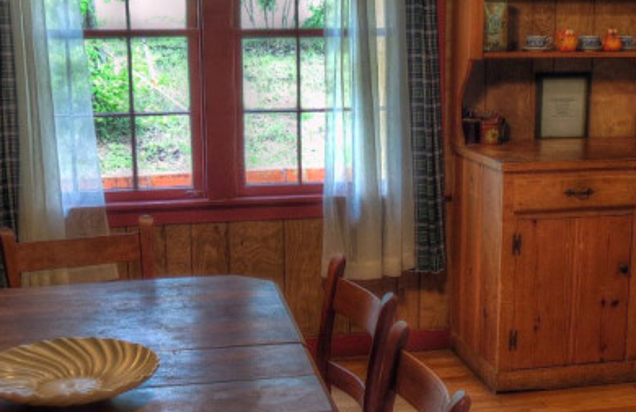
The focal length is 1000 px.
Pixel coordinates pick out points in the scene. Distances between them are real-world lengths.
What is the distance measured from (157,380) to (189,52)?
228 cm

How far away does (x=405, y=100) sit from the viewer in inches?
162

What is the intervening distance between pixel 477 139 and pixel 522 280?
69 centimetres

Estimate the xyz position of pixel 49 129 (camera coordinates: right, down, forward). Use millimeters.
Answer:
(-1009, -288, 3890)

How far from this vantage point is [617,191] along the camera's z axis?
12.6ft

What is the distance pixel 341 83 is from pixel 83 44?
39.4 inches

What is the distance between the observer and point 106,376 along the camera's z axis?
79.9 inches

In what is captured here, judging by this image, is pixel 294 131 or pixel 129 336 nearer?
pixel 129 336

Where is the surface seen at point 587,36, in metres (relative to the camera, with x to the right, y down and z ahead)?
(1.16, -0.73, 4.25)

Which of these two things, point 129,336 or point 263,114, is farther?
point 263,114

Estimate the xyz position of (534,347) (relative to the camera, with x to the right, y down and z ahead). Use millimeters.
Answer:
(858, 564, 3926)

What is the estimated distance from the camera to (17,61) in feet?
12.6

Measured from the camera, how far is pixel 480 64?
4231 millimetres

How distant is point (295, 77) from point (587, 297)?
1489 mm

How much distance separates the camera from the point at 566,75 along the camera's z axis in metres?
4.35

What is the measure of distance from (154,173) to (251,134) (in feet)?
1.41

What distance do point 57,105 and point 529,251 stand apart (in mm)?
1886

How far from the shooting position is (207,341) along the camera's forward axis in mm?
2270

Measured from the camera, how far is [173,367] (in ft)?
6.93

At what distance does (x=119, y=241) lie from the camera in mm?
3019

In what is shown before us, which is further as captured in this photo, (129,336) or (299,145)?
(299,145)
